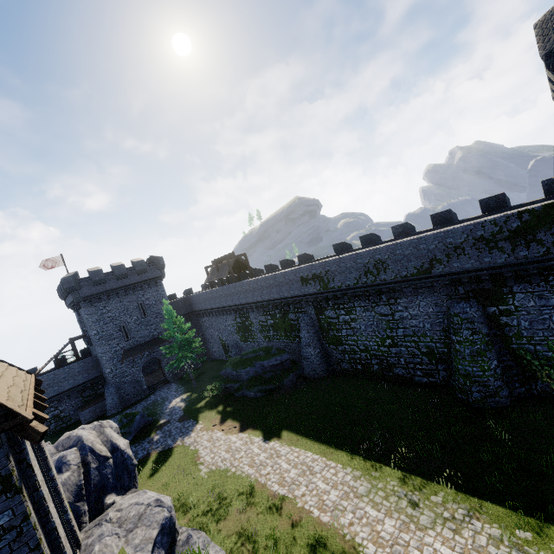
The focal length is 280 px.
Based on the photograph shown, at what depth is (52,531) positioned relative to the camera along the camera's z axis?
19.6 ft

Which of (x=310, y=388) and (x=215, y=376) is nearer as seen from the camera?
(x=310, y=388)

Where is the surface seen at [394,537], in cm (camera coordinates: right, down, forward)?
(444, 988, 1048)

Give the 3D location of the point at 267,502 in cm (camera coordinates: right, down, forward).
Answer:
(-45, 1117, 1372)

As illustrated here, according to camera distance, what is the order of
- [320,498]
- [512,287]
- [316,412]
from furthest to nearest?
[316,412] > [512,287] > [320,498]

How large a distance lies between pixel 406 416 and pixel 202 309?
3123cm

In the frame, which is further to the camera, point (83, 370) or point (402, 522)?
point (83, 370)

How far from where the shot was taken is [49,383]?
32.3 m

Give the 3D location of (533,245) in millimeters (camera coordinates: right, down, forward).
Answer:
(12552, -1545, 13547)

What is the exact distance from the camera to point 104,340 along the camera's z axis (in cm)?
3384

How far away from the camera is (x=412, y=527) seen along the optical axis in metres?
10.7

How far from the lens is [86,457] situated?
484 inches

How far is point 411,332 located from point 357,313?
422cm

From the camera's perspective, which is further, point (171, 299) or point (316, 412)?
point (171, 299)

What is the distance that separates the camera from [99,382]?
35875 mm

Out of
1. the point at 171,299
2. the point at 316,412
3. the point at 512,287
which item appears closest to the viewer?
the point at 512,287

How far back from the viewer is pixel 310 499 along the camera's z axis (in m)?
13.2

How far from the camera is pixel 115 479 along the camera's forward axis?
487 inches

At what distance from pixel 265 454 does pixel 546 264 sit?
60.7 feet

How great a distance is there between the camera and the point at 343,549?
34.9 feet

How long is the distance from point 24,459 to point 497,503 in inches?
601

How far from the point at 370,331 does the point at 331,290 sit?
439 centimetres

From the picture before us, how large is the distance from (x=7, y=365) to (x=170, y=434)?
1743 cm
